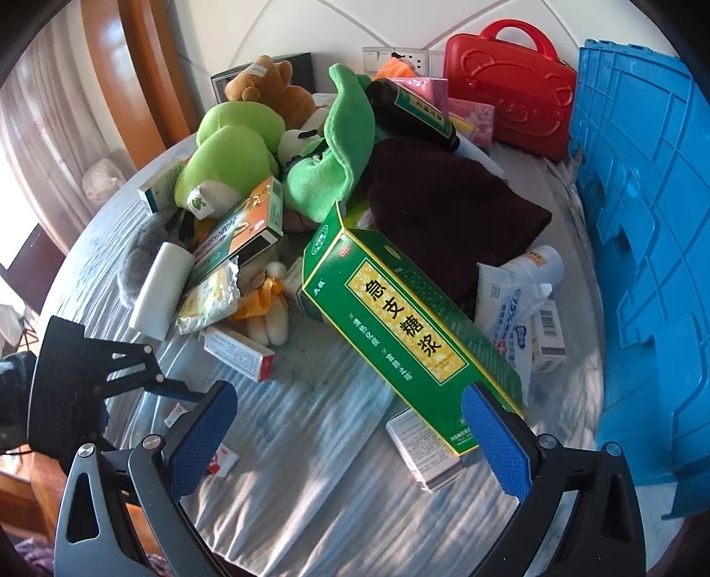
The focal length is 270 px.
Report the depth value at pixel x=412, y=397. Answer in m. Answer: 0.161 m
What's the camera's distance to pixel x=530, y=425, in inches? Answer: 7.0 in
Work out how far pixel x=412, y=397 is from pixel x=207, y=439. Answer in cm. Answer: 12.1 cm
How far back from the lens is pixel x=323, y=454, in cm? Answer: 18.6 cm
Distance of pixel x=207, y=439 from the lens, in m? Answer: 0.080 m
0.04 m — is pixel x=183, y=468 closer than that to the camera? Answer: No
